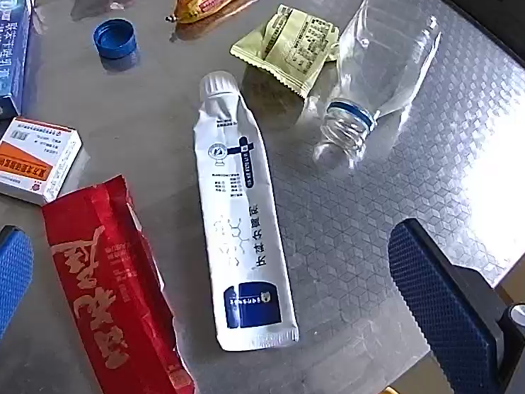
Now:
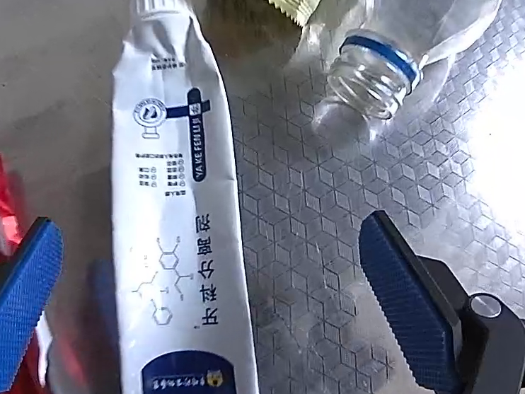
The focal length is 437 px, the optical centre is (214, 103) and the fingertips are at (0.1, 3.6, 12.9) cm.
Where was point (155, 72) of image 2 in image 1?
[219, 128]
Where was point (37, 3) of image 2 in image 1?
[127, 86]
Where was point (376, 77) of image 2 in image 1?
[349, 125]
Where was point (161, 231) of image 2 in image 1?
[230, 215]
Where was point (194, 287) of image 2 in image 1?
[250, 245]
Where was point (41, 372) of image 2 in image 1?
[165, 298]
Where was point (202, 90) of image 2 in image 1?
[248, 137]
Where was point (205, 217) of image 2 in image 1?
[255, 206]
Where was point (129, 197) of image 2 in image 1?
[210, 197]
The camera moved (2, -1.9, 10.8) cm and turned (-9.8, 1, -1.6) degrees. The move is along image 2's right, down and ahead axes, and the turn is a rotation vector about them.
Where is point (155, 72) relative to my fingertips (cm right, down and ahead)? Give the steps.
Match in image 1: (219, 128)
Lens distortion: small
With the camera's turn undone = (219, 128) rotated by (9.8, -1, 1.6) degrees = (212, 53)
Shift in x = 212 - 155 = 57 px
Pixels from centre = 212 - 214 = -2 px
Depth = (focal length * move right - pixels from centre * move ahead) / shift = (437 * 2 - (-2) * 10.8) / 57 = (874 - (-21.6)) / 57 = 895.6 / 57 = 15.7 cm
Right of the camera = (x - centre x) * depth / focal length = (155 - 214) * 15.7 / 437 = -2.1 cm
Down from the camera = (y - centre y) * depth / focal length = (72 - 103) * 15.7 / 437 = -1.1 cm
Offset = (right, down, depth) - fingertips = (-2.1, -1.1, 15.7) - (0.1, 3.6, 12.9) = (-2.2, -4.7, 2.8) cm
Between the fingers? no
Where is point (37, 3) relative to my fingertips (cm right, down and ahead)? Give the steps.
Match in image 1: (127, 86)
Lens distortion: too large to triangulate
Depth ≈ 19.5 cm
Right of the camera ≈ -8.6 cm
Down from the camera ≈ -4.8 cm
Offset = (right, down, depth) - fingertips = (-8.6, -4.8, 19.5) - (0.1, 3.6, 12.9) = (-8.7, -8.4, 6.6) cm
Between the fingers? no
